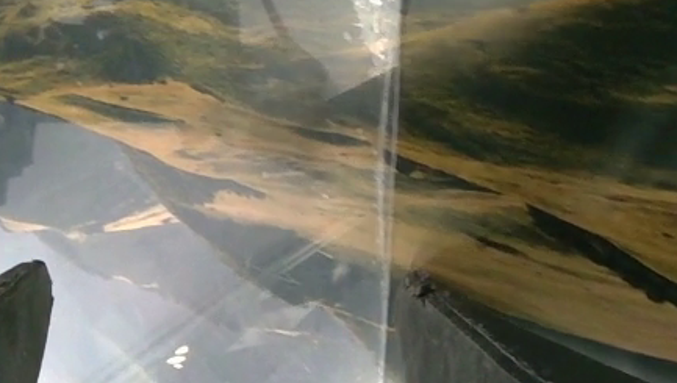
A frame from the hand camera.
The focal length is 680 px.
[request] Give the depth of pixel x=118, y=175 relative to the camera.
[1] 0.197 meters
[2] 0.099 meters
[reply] [1]
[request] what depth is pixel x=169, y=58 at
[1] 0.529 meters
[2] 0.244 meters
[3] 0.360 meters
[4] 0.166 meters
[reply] [4]
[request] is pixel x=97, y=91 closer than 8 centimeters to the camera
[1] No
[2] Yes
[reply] [1]
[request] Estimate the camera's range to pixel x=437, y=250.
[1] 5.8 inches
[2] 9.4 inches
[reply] [1]
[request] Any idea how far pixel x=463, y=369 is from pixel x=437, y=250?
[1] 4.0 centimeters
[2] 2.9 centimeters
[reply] [1]
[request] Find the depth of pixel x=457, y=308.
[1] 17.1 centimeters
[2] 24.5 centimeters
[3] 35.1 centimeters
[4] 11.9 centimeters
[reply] [4]
